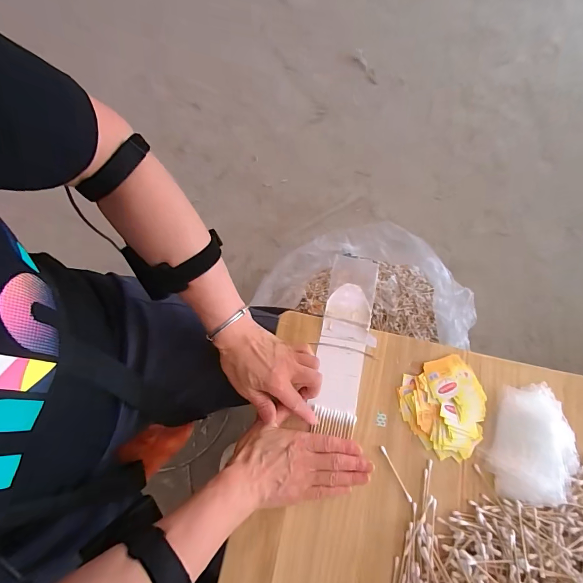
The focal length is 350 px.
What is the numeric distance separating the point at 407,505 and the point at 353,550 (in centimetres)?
8.0

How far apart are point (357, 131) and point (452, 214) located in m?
0.473

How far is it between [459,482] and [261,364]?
0.940 ft

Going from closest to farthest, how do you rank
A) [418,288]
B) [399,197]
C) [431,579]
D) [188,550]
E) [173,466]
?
[188,550], [431,579], [173,466], [418,288], [399,197]

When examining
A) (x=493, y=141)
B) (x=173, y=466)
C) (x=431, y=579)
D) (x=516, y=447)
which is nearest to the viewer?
(x=431, y=579)

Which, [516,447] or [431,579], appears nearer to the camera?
[431,579]

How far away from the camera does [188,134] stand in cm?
128.7

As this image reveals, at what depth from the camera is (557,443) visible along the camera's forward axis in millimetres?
401

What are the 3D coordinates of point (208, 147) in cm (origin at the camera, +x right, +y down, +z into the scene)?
(-29.0, -50.4, 125.9)

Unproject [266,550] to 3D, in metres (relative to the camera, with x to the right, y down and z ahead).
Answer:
(-0.028, 0.292, 0.379)

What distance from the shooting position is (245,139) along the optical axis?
4.229ft

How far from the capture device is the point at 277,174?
1.203m

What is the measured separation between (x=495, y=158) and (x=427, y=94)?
15.26 inches

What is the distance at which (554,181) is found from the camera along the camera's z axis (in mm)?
1237

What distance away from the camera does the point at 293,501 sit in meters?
0.380

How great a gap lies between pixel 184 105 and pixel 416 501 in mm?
1390

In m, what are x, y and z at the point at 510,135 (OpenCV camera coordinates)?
(0.847, -0.603, 1.321)

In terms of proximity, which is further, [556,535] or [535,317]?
[535,317]

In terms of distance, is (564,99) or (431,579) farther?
(564,99)

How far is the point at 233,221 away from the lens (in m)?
1.102

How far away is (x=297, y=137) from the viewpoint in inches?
50.82

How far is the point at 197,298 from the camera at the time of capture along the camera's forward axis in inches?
14.39

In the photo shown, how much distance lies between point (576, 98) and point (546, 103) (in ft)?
0.426
